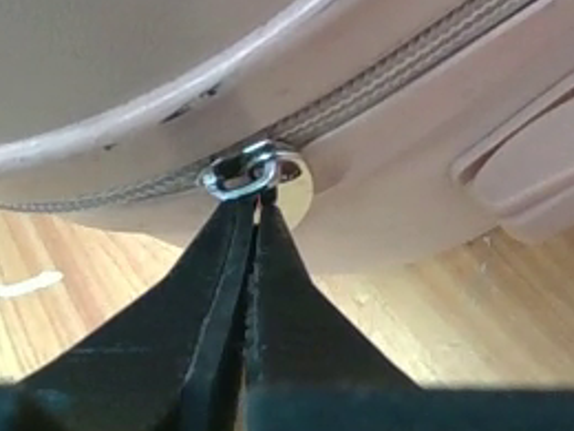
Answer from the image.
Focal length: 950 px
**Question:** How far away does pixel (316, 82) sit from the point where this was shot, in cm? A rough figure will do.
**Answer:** 11 cm.

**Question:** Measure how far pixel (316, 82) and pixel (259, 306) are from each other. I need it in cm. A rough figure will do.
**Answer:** 3 cm.

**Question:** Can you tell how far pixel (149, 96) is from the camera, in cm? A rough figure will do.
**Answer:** 11 cm.

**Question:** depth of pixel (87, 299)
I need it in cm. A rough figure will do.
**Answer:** 30 cm.

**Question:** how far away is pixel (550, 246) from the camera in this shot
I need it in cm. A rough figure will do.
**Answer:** 23 cm.

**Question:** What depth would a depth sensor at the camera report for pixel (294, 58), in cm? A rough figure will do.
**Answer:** 11 cm.

